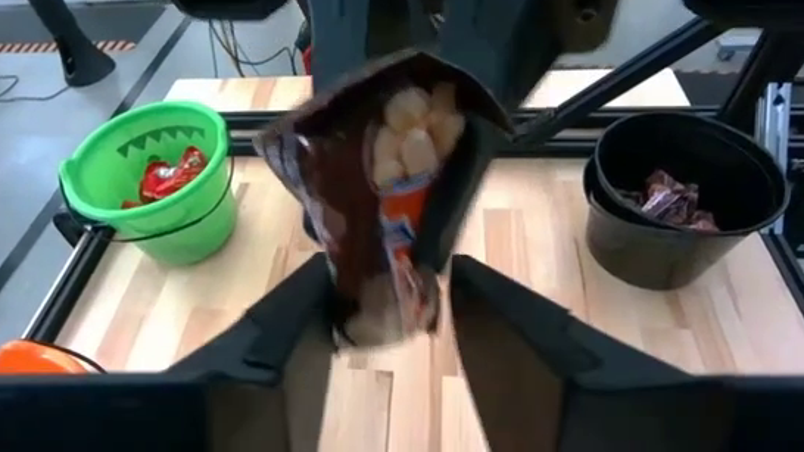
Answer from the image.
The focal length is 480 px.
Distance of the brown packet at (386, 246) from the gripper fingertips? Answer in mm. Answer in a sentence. The distance separating the brown packet at (386, 246) from the fingertips is 27 mm.
